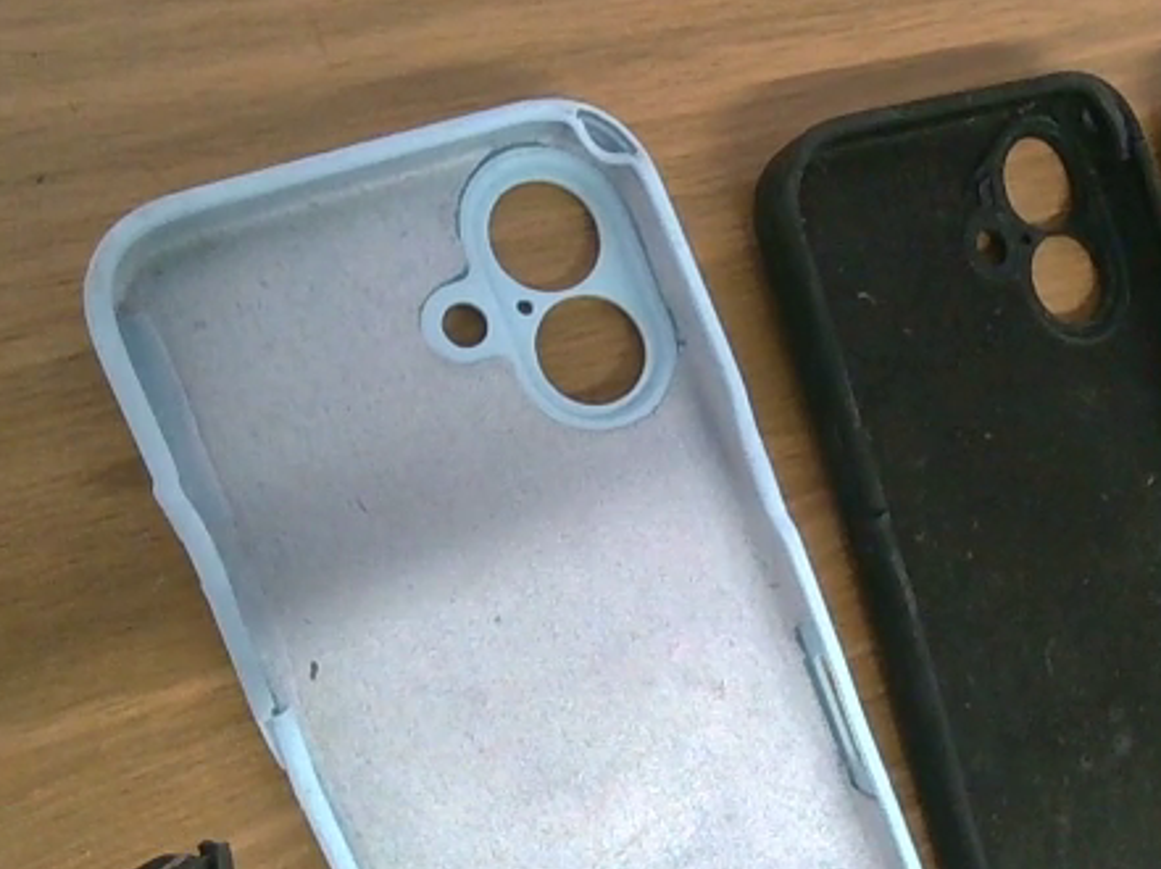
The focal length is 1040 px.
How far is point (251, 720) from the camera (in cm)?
13.5
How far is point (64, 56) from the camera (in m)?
0.13
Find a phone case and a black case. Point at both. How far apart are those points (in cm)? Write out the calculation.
Phone case: at (519, 612), depth: about 14.6 cm
Black case: at (1035, 506), depth: about 17.8 cm
Offset in the image plane: about 8.5 cm
Depth offset = 17.8 - 14.6 = 3.2 cm
Distance = sqrt(offset in the image plane^2 + depth offset^2) = sqrt(8.5^2 + 3.2^2) = 9.1 cm
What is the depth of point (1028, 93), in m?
0.17
